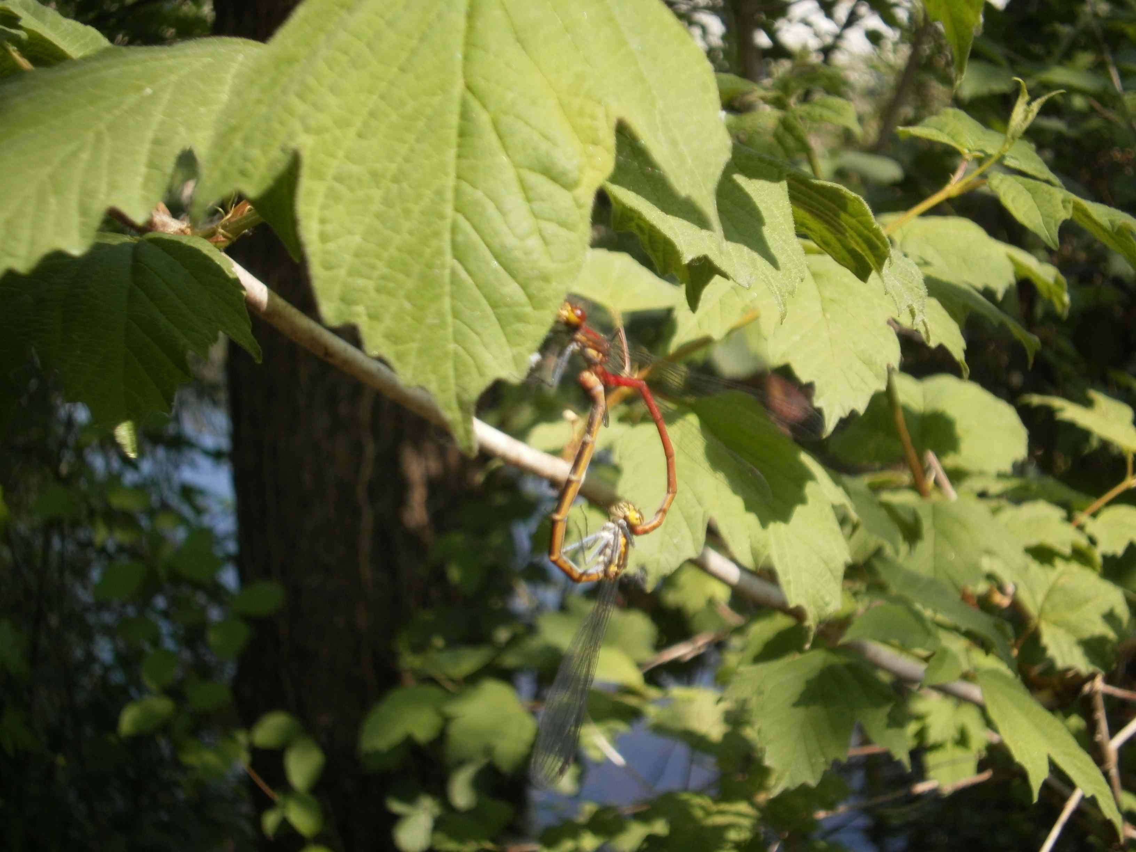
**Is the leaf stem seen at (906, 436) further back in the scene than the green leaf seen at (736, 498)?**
yep

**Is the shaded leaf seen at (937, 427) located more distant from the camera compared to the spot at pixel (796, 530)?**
yep

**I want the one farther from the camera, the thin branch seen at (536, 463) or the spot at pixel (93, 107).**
the thin branch seen at (536, 463)

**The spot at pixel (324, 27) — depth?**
approximately 9.6 cm

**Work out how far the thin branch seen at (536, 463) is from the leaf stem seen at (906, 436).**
approximately 6.8 cm

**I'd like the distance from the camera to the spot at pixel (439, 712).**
approximately 25.2 cm

